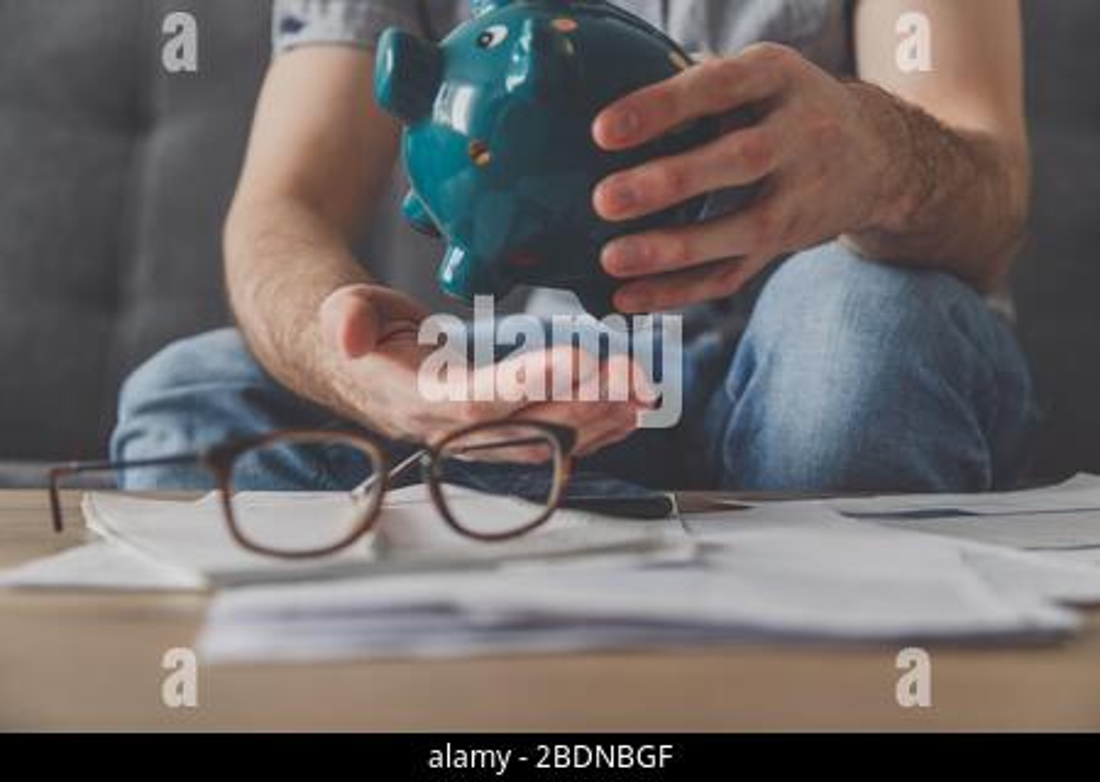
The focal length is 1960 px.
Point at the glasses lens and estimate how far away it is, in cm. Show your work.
Location: (304, 509)
Edge pixels: (233, 509), (380, 482)
Size in the image = √((380 - 233)² + (509 - 482)²) = 149 px
Actual size ≈ 6.1 cm
Distance from the camera = focal length × actual size / size in the image = 1960 × 6.1 / 149 = 80.2 cm
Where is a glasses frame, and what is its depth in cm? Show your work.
Location: (372, 487)
Edge pixels: (50, 487), (568, 472)
Size in the image = √((568 - 50)² + (487 - 472)²) = 518 px
Actual size ≈ 17.5 cm
Distance from the camera = focal length × actual size / size in the image = 1960 × 17.5 / 518 = 66.2 cm
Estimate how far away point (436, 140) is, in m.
0.733
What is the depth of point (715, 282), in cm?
77.5
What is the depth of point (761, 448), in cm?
97.4
